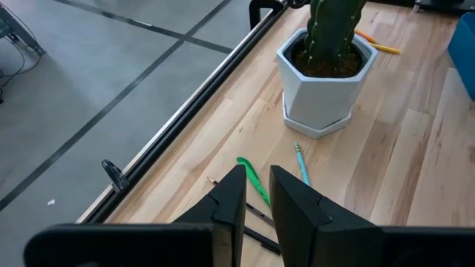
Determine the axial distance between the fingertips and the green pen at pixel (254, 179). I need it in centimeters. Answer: 25.5 centimeters.
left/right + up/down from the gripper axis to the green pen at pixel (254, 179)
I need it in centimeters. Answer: Move the gripper 1.5 centimeters right and 14.9 centimeters down.
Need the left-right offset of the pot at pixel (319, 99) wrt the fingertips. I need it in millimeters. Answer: My estimate is 109 millimeters right.
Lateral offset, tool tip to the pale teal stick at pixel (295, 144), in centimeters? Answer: Something like 9.1 centimeters right.
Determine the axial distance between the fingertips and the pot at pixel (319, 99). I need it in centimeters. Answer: 25.9 centimeters forward.
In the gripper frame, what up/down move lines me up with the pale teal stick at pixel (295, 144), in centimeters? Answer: It's 10.7 centimeters down in the gripper's frame.
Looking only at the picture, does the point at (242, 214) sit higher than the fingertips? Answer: No.
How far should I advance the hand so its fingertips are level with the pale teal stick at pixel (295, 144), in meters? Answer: That'd be 0.306 meters.
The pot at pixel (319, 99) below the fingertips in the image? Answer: No.
